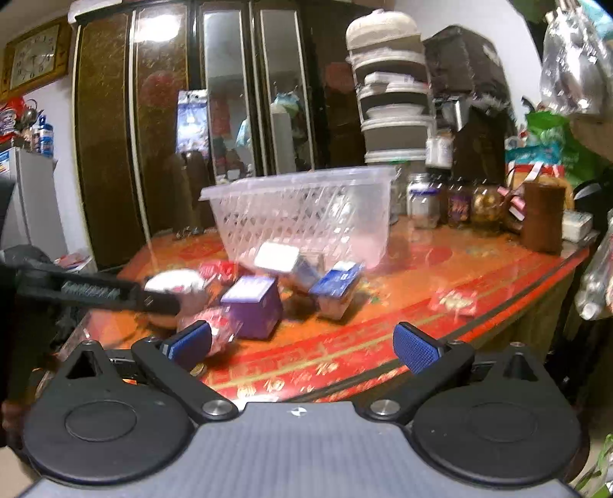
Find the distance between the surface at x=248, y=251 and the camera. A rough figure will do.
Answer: Maybe 17 in.
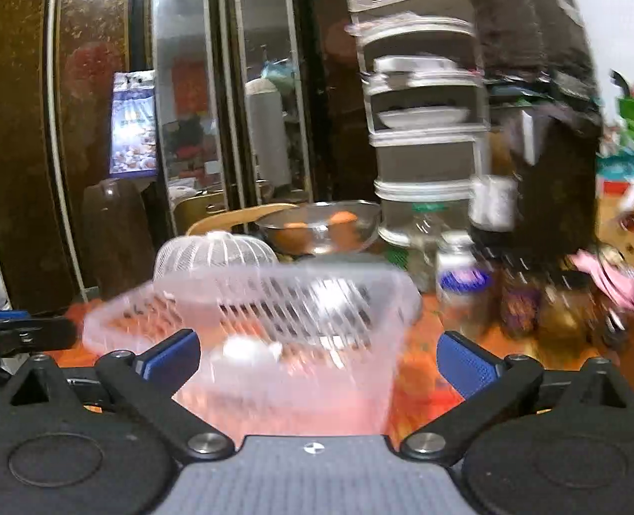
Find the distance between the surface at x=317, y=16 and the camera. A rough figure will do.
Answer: Maybe 47 in.
